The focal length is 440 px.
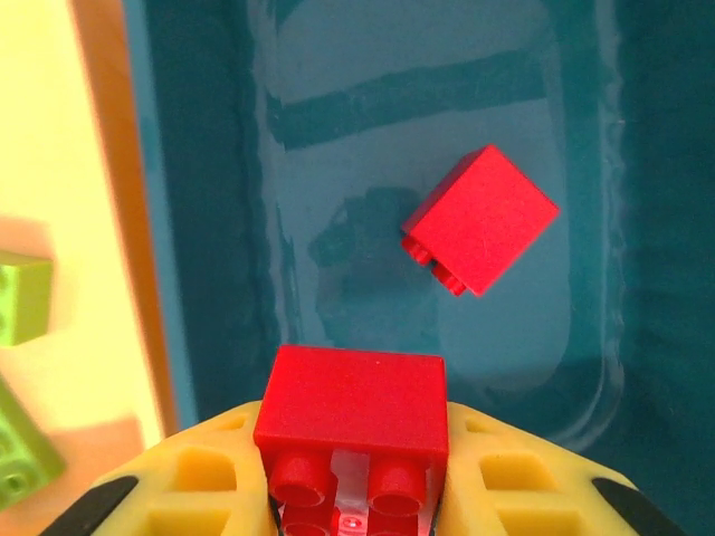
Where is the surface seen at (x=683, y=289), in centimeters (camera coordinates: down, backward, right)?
(0.8, -14.3, 10.6)

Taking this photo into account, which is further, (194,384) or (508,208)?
(508,208)

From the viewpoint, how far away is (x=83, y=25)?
16.2 centimetres

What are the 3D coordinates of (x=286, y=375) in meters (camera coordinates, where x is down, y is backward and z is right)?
(0.019, -0.076, -0.013)

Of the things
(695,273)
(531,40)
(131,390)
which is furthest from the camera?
(131,390)

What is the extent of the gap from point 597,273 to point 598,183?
3.5 cm

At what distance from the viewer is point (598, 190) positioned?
16.6cm

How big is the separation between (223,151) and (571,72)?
0.426ft

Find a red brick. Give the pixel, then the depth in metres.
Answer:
(351, 402), 0.071 metres

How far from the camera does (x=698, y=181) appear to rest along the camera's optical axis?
0.438 ft

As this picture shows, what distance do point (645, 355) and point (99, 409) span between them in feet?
0.721

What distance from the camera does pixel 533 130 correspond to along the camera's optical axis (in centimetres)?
16.5

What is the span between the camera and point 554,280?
0.563 ft

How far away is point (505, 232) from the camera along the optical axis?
0.138 metres

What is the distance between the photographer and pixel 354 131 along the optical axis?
167 mm

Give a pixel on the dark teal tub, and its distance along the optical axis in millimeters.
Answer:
(626, 166), 161 millimeters

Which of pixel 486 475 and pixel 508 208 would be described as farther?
pixel 508 208

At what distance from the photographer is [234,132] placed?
5.94 inches

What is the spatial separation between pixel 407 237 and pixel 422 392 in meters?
0.092
